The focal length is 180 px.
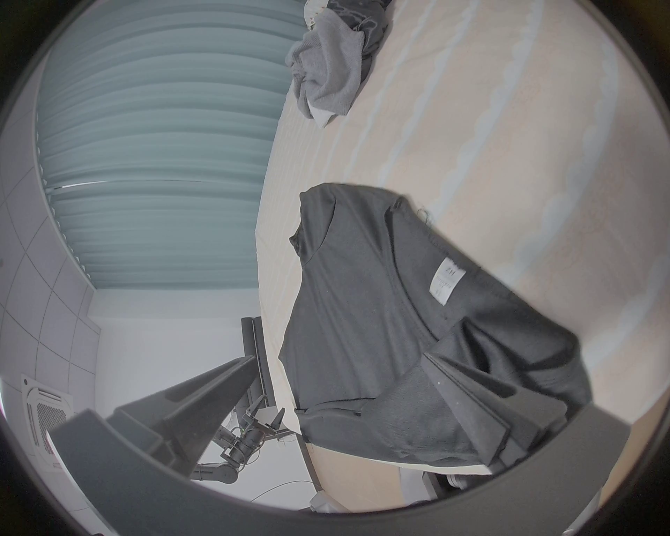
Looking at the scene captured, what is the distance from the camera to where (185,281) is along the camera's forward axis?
75.05 inches

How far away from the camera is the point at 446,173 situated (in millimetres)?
125

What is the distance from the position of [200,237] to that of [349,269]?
2.005 m

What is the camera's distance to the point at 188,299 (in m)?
1.948

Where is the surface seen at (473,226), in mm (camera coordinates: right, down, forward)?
(101, -30, 110)

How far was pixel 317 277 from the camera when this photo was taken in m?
0.330

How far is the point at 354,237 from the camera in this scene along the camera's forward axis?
22.8 cm

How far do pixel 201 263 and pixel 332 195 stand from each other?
224.6cm

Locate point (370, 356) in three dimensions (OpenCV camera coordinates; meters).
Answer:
(0.042, 0.104, 0.198)

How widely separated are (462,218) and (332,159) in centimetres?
24.7

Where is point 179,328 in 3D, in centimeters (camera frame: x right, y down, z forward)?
(-187.5, 73.0, 169.4)

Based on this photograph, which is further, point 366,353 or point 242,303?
point 242,303

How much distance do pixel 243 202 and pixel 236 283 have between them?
1.334 meters

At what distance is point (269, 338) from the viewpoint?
85.4cm

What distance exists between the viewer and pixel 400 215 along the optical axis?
16.3cm

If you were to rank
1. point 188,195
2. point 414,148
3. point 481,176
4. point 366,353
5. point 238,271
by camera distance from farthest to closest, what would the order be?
point 238,271 → point 188,195 → point 366,353 → point 414,148 → point 481,176

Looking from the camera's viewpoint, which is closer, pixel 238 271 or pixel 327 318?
pixel 327 318

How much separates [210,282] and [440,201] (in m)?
2.671

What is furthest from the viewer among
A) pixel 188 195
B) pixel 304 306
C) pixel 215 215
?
pixel 215 215

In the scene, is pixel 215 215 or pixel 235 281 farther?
pixel 235 281

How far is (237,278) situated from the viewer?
7.625ft

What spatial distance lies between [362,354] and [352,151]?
0.277 metres

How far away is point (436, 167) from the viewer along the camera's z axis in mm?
132
